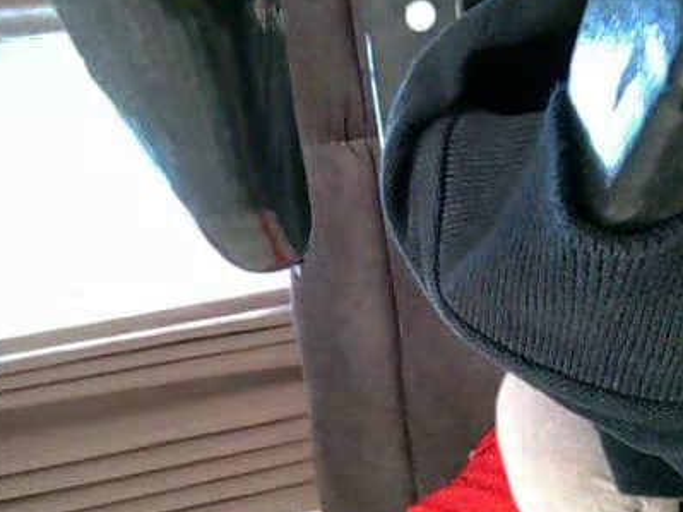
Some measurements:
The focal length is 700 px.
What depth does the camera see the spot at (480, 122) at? 9.7 cm.
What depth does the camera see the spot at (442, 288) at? 10.5 cm.
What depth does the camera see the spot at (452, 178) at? 10.1 cm.
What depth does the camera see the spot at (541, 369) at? 9.4 cm.
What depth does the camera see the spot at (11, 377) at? 120.8 cm.
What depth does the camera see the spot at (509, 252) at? 8.6 cm.
